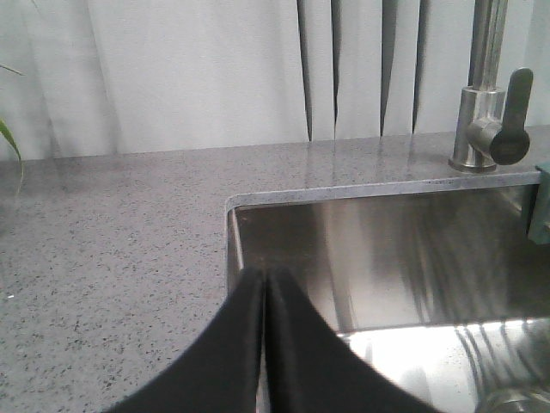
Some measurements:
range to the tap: 0.443 m
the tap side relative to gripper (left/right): right
